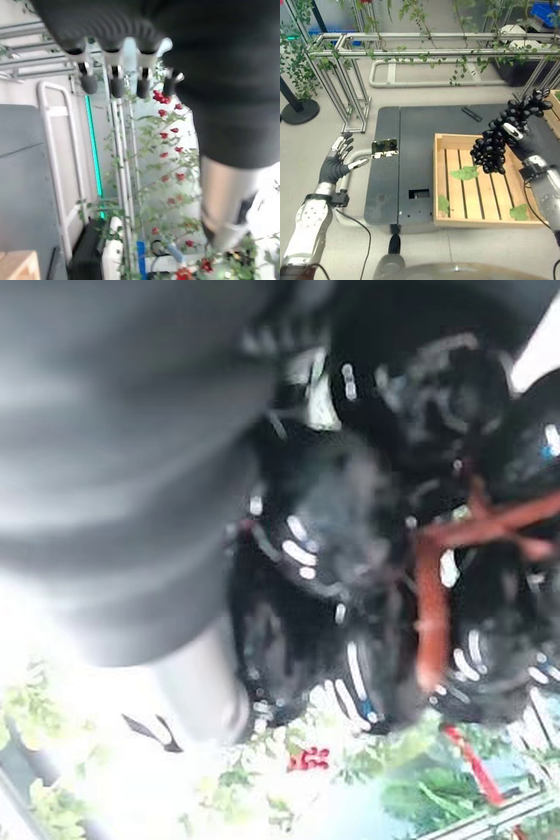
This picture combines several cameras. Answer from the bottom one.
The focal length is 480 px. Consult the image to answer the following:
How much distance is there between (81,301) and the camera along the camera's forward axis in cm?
5.1

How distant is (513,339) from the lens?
76 mm

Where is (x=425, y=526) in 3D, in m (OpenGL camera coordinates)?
(0.025, 0.006, -0.082)

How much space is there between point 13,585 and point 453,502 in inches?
2.66

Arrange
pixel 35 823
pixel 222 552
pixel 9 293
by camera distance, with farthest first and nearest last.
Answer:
1. pixel 35 823
2. pixel 222 552
3. pixel 9 293

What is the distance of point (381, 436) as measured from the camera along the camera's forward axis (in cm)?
8.1

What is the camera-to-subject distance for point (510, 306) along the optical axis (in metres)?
0.074

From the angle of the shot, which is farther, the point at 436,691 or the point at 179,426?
the point at 436,691

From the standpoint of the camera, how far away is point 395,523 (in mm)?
75

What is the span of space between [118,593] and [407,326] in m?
0.056

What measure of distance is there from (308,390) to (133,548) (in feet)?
0.139

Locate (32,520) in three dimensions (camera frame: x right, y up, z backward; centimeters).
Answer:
(-3.0, 0.5, -6.2)

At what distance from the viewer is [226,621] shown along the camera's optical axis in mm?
79

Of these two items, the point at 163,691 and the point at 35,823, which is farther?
the point at 35,823

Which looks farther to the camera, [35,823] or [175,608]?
[35,823]

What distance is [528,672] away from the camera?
2.96 inches

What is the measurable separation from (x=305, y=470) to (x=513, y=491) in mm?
33

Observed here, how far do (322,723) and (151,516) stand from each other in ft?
2.735

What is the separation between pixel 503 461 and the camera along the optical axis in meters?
0.077

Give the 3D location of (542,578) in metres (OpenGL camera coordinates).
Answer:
(0.039, -0.003, -0.071)

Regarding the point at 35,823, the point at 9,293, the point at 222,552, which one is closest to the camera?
the point at 9,293

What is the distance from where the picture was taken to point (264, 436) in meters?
0.080
